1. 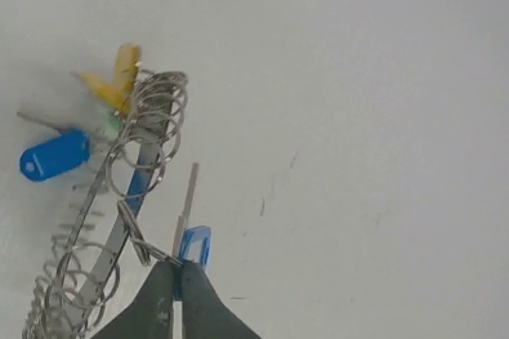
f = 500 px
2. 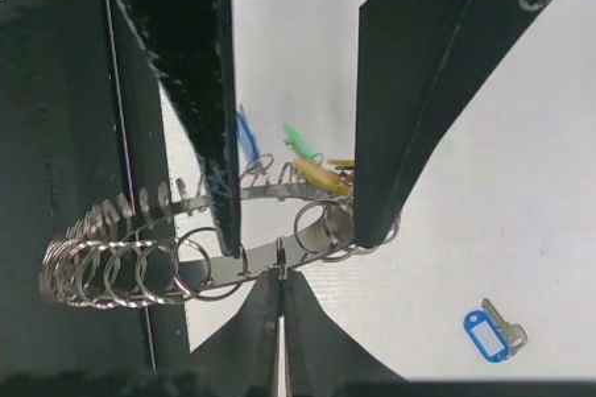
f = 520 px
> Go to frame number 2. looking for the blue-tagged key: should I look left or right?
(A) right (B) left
A
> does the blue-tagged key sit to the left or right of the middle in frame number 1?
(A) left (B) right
A
